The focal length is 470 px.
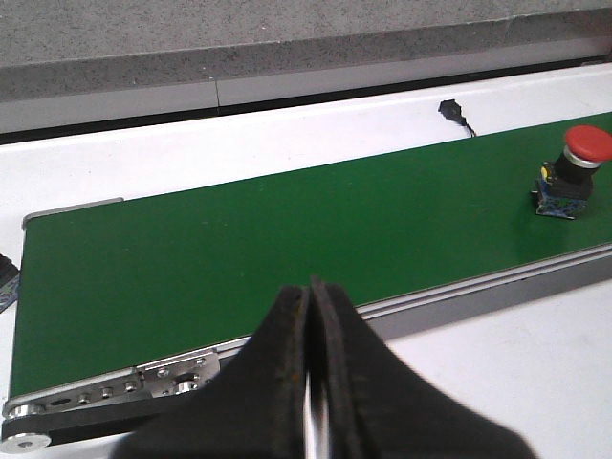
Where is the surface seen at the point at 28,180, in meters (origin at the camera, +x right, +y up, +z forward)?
(-0.296, 0.032, 0.506)

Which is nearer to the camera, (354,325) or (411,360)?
(354,325)

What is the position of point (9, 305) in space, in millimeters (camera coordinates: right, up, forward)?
(-256, -82, 410)

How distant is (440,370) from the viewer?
39.9cm

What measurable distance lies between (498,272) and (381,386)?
1.117ft

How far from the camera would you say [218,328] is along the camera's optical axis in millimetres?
331

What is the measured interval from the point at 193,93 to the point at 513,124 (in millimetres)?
404

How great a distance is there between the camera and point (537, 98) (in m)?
0.65

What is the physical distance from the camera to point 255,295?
34.9 cm

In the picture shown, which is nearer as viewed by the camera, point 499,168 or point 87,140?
point 499,168

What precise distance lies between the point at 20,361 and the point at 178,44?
351 millimetres

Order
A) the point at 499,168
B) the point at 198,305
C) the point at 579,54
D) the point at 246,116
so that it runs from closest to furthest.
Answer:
the point at 198,305 < the point at 499,168 < the point at 246,116 < the point at 579,54

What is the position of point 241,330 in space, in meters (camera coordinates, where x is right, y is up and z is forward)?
(-0.046, -0.084, 0.331)

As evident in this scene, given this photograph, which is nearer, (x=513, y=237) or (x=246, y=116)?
(x=513, y=237)

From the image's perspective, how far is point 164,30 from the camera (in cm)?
53.4

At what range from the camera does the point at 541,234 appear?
40.3 centimetres

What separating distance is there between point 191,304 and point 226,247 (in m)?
0.06

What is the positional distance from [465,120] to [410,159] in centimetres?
18.6

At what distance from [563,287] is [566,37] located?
38.4 cm

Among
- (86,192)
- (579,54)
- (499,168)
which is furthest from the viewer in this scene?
(579,54)

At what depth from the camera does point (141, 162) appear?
53.4cm

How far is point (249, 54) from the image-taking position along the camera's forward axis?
536 mm

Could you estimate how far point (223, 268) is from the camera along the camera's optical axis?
0.36 meters
